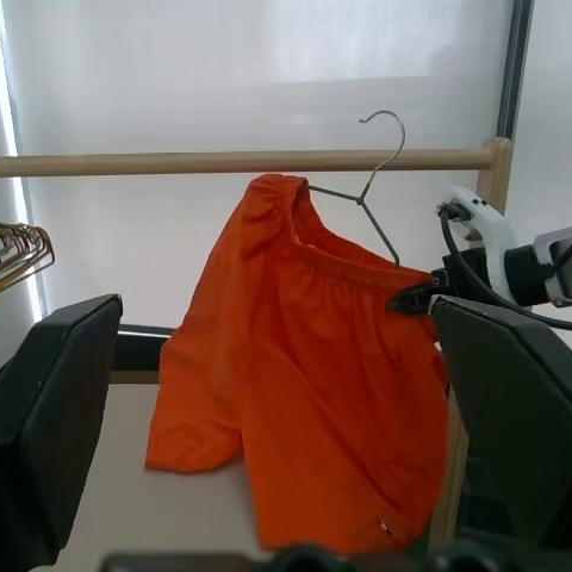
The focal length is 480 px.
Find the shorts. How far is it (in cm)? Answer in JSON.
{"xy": [304, 358], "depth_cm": 54.1}
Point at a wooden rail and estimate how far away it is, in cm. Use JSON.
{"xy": [210, 161], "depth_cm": 68.0}
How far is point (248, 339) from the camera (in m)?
0.529
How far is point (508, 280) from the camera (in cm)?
37.8
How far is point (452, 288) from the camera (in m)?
0.404
